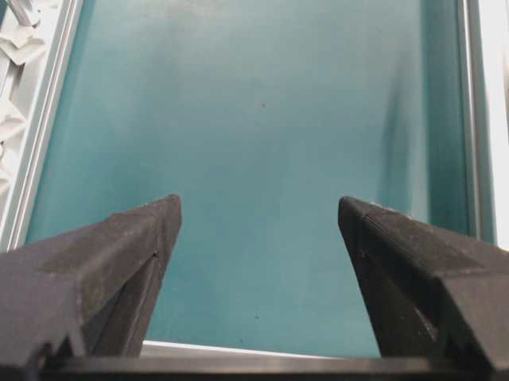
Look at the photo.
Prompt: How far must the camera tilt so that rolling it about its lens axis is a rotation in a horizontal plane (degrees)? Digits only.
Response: 19

